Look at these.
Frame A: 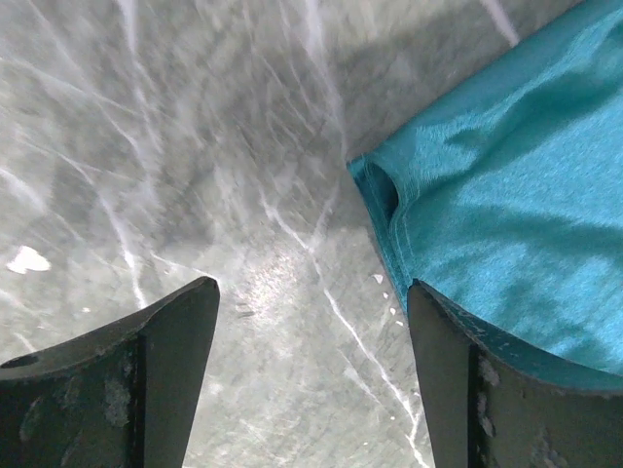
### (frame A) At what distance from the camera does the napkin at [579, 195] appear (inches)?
7.2 in

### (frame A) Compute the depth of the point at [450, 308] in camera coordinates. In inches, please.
4.3 in

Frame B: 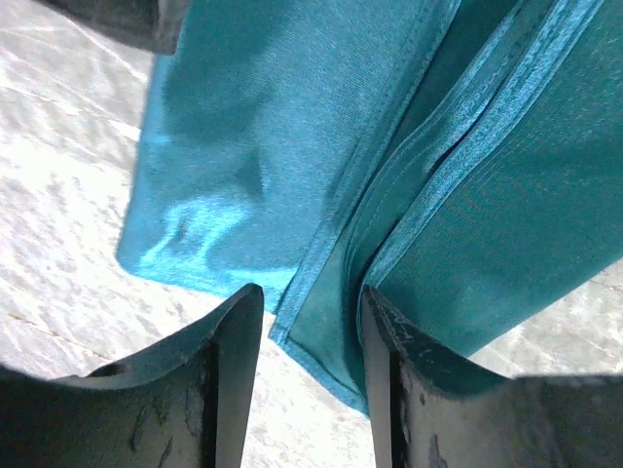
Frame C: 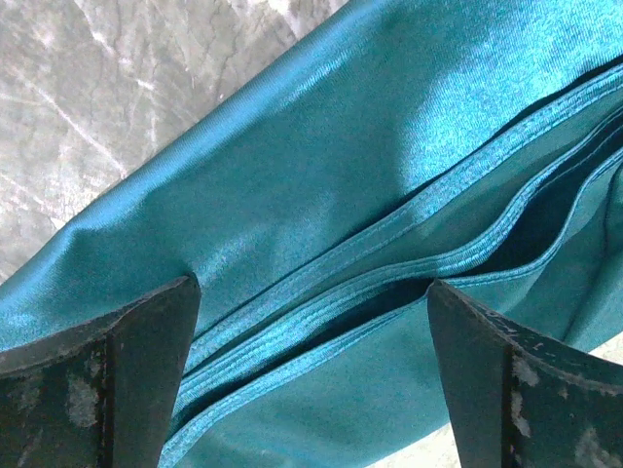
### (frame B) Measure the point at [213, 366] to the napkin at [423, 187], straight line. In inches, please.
3.6 in

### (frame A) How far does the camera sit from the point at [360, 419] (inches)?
9.0 in

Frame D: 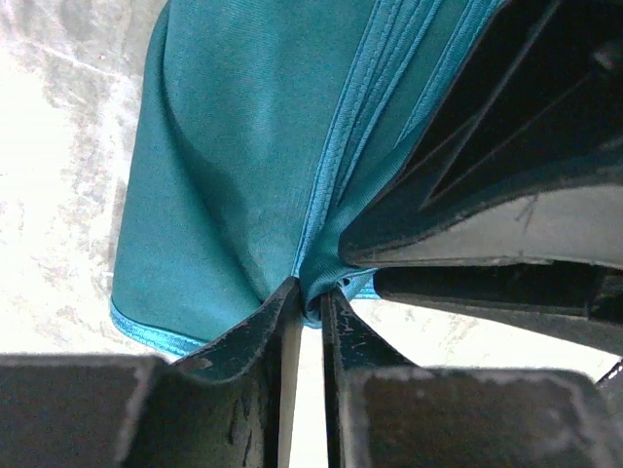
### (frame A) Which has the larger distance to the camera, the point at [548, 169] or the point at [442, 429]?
the point at [548, 169]

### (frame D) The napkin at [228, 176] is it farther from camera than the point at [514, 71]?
yep

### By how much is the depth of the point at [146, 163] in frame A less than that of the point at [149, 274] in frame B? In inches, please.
1.8 in

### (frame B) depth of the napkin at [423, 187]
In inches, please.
5.4 in

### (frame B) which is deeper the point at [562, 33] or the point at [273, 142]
the point at [273, 142]

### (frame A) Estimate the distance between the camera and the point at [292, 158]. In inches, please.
6.1 in

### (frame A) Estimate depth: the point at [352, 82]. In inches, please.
5.8 in

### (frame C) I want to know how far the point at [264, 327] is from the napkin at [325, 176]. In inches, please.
2.4 in

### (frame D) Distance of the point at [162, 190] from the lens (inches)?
5.7 in

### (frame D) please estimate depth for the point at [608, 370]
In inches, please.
10.2 in

